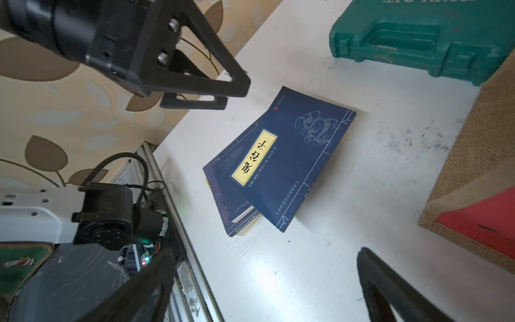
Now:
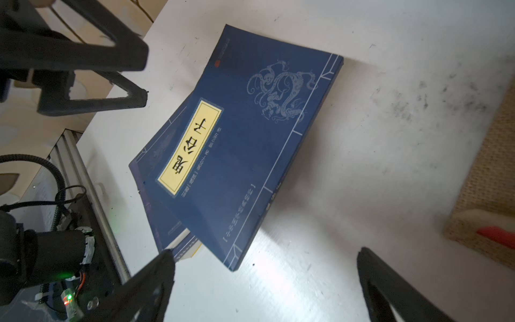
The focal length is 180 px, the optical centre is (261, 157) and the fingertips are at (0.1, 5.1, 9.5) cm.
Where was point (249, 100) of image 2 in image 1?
[296, 132]
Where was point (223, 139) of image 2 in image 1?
[277, 154]
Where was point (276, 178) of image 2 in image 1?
[311, 179]
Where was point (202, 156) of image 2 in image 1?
[263, 163]
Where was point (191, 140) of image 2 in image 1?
[255, 153]
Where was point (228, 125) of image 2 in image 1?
[281, 146]
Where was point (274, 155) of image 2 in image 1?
[310, 165]
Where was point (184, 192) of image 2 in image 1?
[250, 184]
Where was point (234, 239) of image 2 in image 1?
[283, 212]
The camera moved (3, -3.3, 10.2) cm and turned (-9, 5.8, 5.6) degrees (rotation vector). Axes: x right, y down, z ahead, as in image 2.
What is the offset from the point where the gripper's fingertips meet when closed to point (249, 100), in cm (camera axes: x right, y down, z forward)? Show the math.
Match in image 1: (296, 132)
Lens distortion: small
Corrected for the turn = (296, 132) rotated by (9, -5.8, -5.6) degrees = (274, 100)
Disparity in x = 274 - 249 = 25 px
Pixels from centre = 274 - 261 = 13 px
Depth = (focal length · move right - pixels from centre · move ahead) / disparity = (180 · 3 - 13 · 10.2) / 25 = (540 - 132.6) / 25 = 407.4 / 25 = 16.3 cm
Right of the camera ≈ -1.1 cm
Down from the camera ≈ -4.8 cm
Offset = (right, down, depth) - fingertips = (-1.1, -4.8, 16.3) - (0.1, 5.1, 9.5) = (-1.2, -9.9, 6.8) cm
Between the fingers? no
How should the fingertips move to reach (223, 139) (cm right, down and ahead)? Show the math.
Match in image 1: (277, 154)
Lens distortion: small
Corrected for the turn = (277, 154) rotated by (9, -5.8, -5.6) degrees = (257, 125)
Disparity in x = 257 - 223 = 34 px
Pixels from centre = 257 - 261 = -4 px
Depth = (focal length · move right - pixels from centre · move ahead) / disparity = (180 · 3 - (-4) · 10.2) / 34 = (540 - (-40.8)) / 34 = 580.8 / 34 = 17.1 cm
Right of the camera = (x - centre x) · depth / focal length = (223 - 261) · 17.1 / 180 = -3.6 cm
Down from the camera = (y - centre y) · depth / focal length = (139 - 157) · 17.1 / 180 = -1.7 cm
Offset = (right, down, depth) - fingertips = (-3.6, -1.7, 17.1) - (0.1, 5.1, 9.5) = (-3.7, -6.8, 7.6) cm
Between the fingers? no
